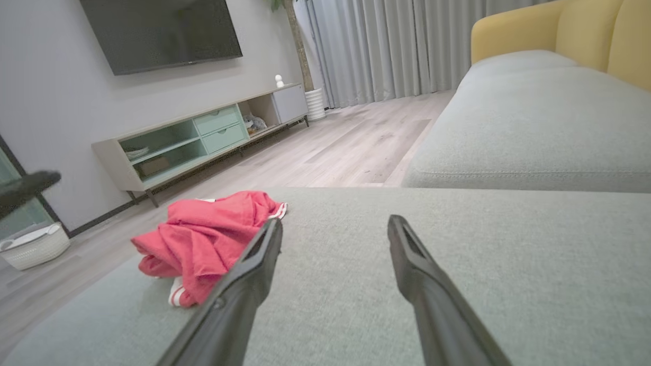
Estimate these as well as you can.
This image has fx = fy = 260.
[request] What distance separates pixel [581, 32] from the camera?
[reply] 1.33 m.
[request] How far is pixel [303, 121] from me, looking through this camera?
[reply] 3.49 m.
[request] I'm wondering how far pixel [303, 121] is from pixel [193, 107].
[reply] 1.44 m.
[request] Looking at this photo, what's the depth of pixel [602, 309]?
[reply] 0.15 m.
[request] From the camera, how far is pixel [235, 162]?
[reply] 2.46 m.
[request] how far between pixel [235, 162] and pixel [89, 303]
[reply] 2.22 m.
